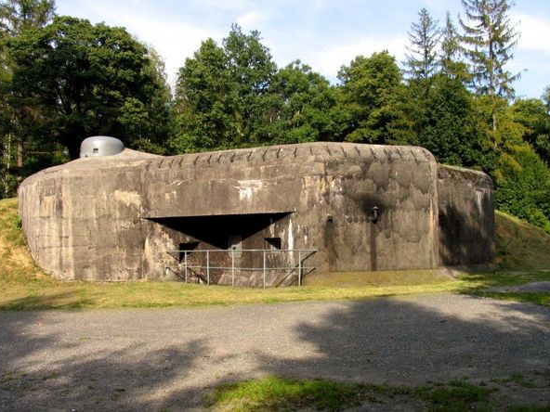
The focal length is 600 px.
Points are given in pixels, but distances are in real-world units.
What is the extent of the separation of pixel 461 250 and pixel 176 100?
2866cm

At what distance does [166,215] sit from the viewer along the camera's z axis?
16589mm

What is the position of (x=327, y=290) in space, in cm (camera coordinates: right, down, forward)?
(116, 188, 1339)

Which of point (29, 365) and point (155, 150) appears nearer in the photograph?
point (29, 365)

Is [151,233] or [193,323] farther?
[151,233]

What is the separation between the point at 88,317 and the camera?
10.8 m

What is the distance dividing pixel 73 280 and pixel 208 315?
773 cm

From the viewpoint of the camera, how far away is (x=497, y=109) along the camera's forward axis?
124 feet

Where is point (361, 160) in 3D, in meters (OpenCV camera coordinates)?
(2.20, -1.16, 15.32)

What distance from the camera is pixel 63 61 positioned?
29953 mm

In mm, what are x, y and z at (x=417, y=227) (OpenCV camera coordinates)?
(3658, 560, 15521)

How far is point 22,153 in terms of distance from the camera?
3520cm

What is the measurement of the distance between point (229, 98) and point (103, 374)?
29539mm

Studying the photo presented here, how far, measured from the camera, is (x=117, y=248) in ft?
55.2

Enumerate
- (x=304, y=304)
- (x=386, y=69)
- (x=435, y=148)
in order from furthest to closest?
(x=386, y=69) → (x=435, y=148) → (x=304, y=304)

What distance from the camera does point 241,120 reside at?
36.0 m

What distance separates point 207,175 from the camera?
52.8 feet

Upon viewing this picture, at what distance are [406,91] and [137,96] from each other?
1528 centimetres

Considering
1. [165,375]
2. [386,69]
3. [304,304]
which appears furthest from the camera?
[386,69]

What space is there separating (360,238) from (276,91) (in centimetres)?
2524

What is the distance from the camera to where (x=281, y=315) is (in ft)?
32.7

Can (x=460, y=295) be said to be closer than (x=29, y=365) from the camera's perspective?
No

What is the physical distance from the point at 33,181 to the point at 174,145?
1652cm
